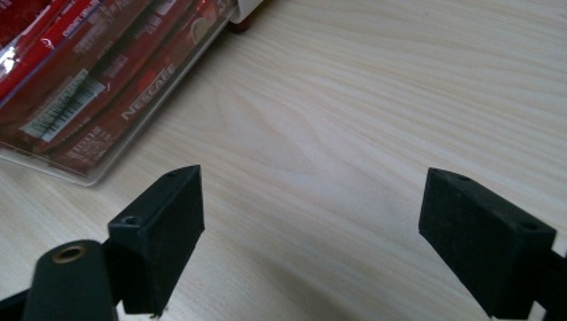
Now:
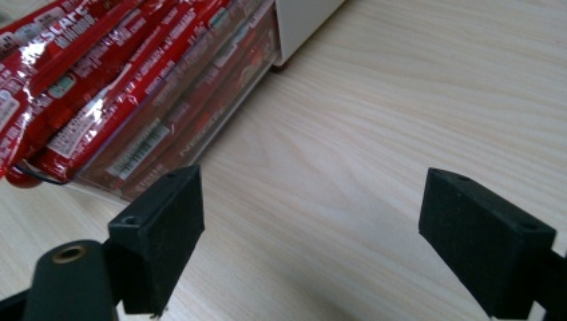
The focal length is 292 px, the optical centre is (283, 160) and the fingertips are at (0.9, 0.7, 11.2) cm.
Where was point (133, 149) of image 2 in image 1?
[55, 104]
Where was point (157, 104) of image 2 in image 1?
[80, 51]
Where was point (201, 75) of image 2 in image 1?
[139, 23]
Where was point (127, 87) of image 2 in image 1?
[45, 32]
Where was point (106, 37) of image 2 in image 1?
out of view
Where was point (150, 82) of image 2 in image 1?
[69, 23]
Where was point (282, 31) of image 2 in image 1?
out of view
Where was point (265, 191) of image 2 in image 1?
[222, 158]
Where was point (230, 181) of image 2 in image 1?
[184, 148]
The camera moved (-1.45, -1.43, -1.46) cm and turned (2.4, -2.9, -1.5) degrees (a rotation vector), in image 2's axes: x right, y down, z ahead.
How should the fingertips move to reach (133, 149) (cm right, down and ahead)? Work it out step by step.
Same point in image 1: (55, 104)
Lens distortion: small
Corrected for the turn = (55, 104) rotated by (-2.4, 2.9, 1.5) degrees = (81, 113)
Parallax in x = 81 − 133 = -52 px
Pixels from centre = 81 − 283 = -202 px
Depth = (focal length × move right − pixels from centre × move ahead) / parallax = (292 × (-1.45) − (-202) × (-1.46)) / (-52) = (-423.4 − 294.92) / (-52) = -718.32 / (-52) = 13.8 cm
Right of the camera = (x − centre x) × depth / focal length = (133 − 283) × 13.8 / 292 = -7.1 cm
Down from the camera = (y − centre y) × depth / focal length = (149 − 160) × 13.8 / 292 = -0.5 cm
Offset = (right, down, depth) − fingertips = (-7.1, -0.5, 13.8) − (0.9, 0.7, 11.2) = (-8.0, -1.2, 2.6) cm
Between the fingers? no
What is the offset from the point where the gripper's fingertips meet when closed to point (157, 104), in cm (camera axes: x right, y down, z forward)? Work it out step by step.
Same point in image 1: (80, 51)
Lens distortion: small
Corrected for the turn = (80, 51) rotated by (-2.4, 2.9, 1.5) degrees = (107, 63)
Parallax in x = 107 − 157 = -50 px
Pixels from centre = 107 − 283 = -176 px
Depth = (focal length × move right − pixels from centre × move ahead) / parallax = (292 × (-1.45) − (-176) × (-1.46)) / (-50) = (-423.4 − 256.96) / (-50) = -680.36 / (-50) = 13.6 cm
Right of the camera = (x − centre x) × depth / focal length = (157 − 283) × 13.6 / 292 = -5.9 cm
Down from the camera = (y − centre y) × depth / focal length = (104 − 160) × 13.6 / 292 = -2.6 cm
Offset = (right, down, depth) − fingertips = (-5.9, -2.6, 13.6) − (0.9, 0.7, 11.2) = (-6.8, -3.3, 2.4) cm
Between the fingers? no
